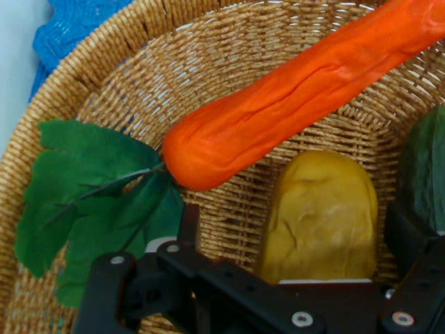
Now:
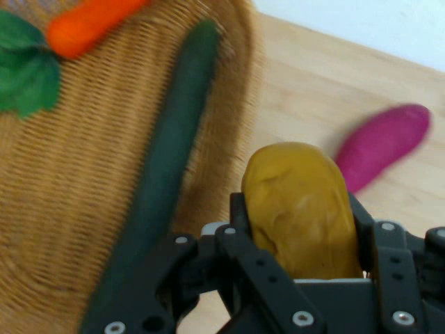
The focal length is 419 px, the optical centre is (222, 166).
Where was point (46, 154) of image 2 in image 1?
out of view
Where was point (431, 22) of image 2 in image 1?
out of view
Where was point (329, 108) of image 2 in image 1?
out of view
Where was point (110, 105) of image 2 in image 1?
hidden
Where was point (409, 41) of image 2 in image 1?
out of view
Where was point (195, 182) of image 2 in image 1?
out of view
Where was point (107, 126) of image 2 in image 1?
hidden
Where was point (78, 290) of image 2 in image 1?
out of view
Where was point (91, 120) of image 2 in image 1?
hidden
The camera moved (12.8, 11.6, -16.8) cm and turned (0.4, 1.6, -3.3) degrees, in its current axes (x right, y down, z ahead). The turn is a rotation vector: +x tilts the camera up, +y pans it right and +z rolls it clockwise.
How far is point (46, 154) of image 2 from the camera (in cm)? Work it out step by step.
In image 1: out of view, so can't triangulate
Estimated depth ≈ 38.6 cm
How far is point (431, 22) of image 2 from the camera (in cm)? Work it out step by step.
In image 1: out of view, so can't triangulate
Estimated depth ≈ 42.1 cm
